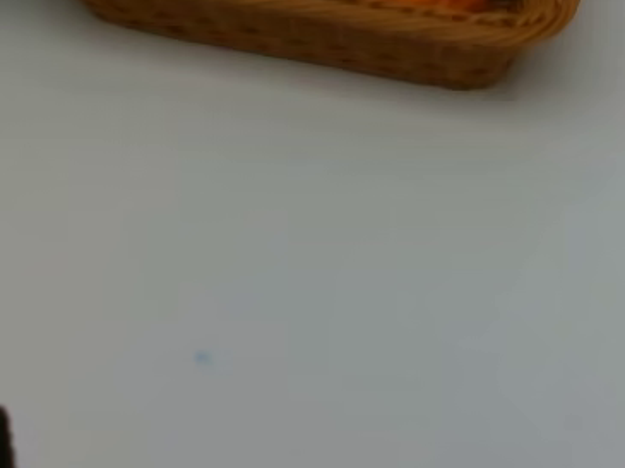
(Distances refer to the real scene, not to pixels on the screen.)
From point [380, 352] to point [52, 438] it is 13.6 cm.
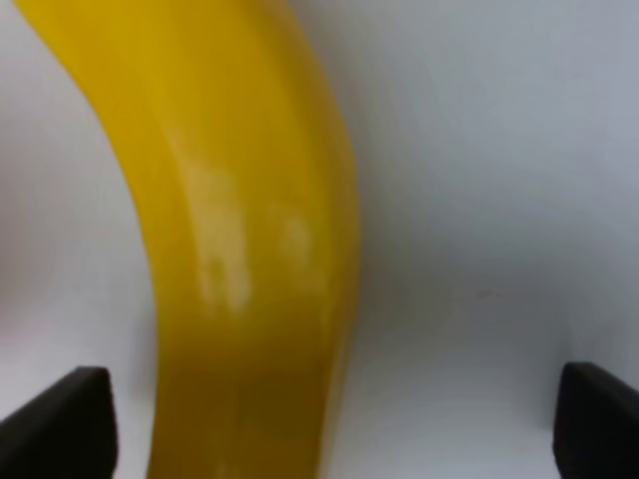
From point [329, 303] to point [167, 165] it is 3.4 cm.
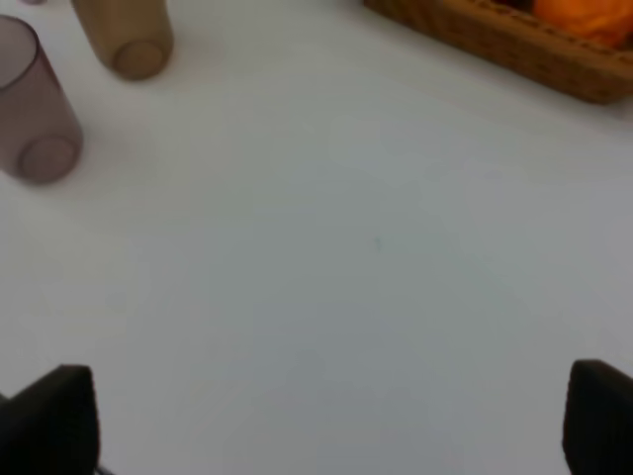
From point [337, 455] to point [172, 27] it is 37.8 cm.
